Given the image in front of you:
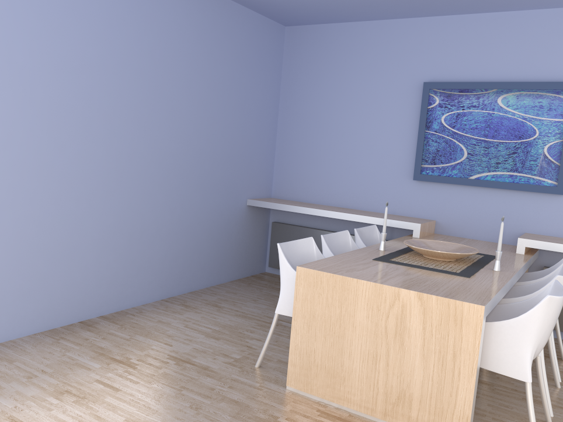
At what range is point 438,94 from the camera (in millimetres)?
4666

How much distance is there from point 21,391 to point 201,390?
36.3 inches

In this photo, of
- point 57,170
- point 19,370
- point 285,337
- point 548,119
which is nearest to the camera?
point 19,370

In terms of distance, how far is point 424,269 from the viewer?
309cm

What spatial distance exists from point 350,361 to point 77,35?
2.72 metres

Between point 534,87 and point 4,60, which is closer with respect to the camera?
point 4,60

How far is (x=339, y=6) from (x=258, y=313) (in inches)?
111

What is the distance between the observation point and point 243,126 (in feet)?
16.9

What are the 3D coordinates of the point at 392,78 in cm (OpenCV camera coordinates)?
(107, -127, 495)

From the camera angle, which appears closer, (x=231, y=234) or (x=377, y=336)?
(x=377, y=336)

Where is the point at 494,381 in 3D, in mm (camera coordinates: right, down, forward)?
(1364, 1092, 3329)

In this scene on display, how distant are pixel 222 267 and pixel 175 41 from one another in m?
2.17

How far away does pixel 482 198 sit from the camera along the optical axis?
15.0 feet

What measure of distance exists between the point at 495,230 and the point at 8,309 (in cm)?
384

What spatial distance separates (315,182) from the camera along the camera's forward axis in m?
5.45

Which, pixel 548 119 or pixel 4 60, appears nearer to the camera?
pixel 4 60

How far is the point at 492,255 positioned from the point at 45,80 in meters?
3.30

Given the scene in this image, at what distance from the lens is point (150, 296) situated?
4.36 meters

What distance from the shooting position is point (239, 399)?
9.20ft

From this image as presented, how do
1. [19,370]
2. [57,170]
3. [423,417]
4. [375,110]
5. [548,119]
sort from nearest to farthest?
[423,417]
[19,370]
[57,170]
[548,119]
[375,110]

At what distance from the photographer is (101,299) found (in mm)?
3922

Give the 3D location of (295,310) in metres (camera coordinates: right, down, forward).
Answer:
(0.08, 0.56, 2.92)

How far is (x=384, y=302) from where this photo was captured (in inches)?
104
